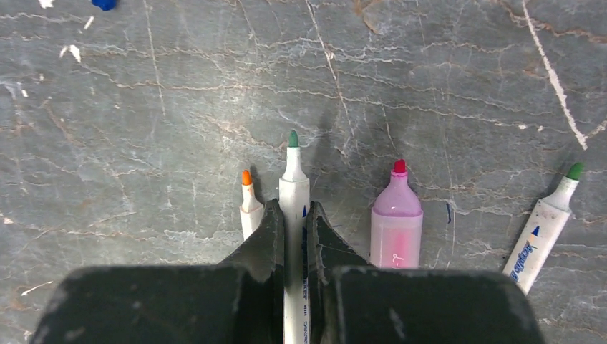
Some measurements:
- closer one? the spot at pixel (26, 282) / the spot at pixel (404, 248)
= spot at pixel (404, 248)
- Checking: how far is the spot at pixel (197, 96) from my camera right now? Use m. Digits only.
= 0.151
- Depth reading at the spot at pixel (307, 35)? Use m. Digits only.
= 0.134
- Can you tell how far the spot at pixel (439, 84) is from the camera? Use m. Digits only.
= 0.132
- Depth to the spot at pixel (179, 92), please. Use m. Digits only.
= 0.152
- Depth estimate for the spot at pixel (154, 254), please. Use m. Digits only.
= 0.190
